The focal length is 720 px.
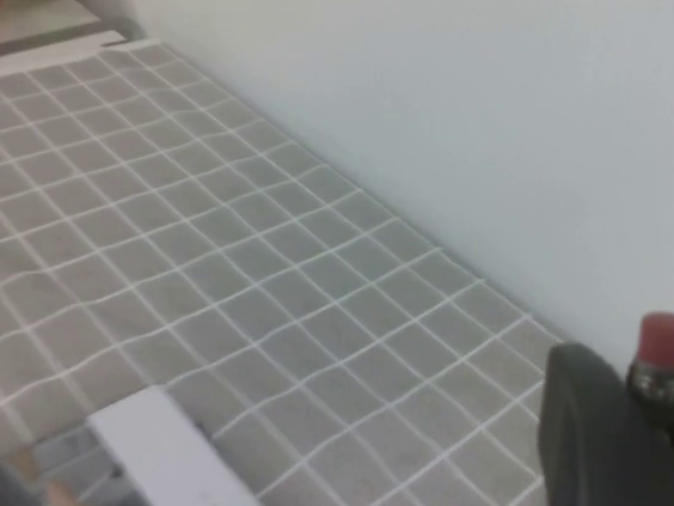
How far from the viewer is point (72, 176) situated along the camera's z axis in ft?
1.993

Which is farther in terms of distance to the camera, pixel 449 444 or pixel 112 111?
pixel 112 111

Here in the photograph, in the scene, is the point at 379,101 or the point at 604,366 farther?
the point at 379,101

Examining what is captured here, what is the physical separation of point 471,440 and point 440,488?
4.3 cm

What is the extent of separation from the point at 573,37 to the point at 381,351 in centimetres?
23.3

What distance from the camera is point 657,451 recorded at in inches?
3.21

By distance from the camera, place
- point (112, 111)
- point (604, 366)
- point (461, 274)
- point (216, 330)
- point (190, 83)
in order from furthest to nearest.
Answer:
point (190, 83), point (112, 111), point (461, 274), point (216, 330), point (604, 366)

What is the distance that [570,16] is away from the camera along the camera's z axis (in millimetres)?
439

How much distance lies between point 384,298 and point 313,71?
0.231 m

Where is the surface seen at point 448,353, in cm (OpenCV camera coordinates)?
(7.8, 7.0, 50.3)

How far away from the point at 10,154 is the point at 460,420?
43.6 cm

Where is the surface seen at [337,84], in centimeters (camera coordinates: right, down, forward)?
(0.0, -14.6, 62.9)

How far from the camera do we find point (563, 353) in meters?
0.112

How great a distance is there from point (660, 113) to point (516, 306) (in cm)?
18.5

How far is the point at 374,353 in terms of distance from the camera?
1.620ft

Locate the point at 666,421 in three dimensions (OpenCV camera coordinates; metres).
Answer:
(0.042, 0.022, 0.093)

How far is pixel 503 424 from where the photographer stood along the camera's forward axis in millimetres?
462

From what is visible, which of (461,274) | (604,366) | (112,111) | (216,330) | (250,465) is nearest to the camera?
(604,366)

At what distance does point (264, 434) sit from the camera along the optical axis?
1.410 feet

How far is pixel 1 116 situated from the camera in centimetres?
66.5

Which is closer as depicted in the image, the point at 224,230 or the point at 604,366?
the point at 604,366

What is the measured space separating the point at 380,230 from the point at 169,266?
17.7 cm

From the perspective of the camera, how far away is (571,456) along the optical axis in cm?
9.6
